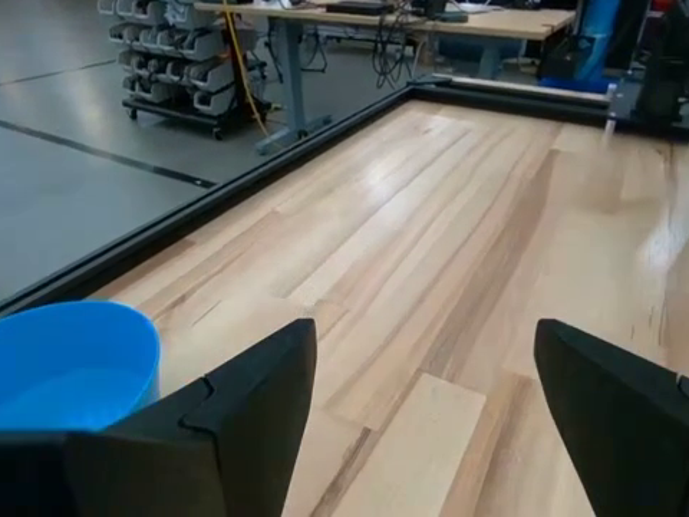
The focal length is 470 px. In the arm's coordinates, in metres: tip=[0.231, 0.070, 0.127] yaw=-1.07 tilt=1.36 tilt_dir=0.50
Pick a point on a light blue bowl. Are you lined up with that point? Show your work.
Light blue bowl: at (53, 371)
Going straight down, the gripper lands: below the image
Offset right in the image ≈ -0.206 m
Offset up in the image ≈ 0.114 m
Image right, in the arm's axes = (cos(yaw), sin(yaw)) = (cos(-1.07), sin(-1.07)) = (0.480, -0.877)
Image up, in the arm's axes = (-sin(yaw), cos(yaw)) = (0.877, 0.480)
Move = offset right × image right + offset up × image up = -0.206 × (0.480, -0.877) + 0.114 × (0.877, 0.480) = (0.001, 0.235) m
Target = tip + move = (0.231, 0.070) + (0.001, 0.235) = (0.232, 0.305) m
Distance to move = √(0.001² + 0.235²) = 0.235 m
Lined up (within 0.02 m)? 0.235 ≥ 0.02, so no
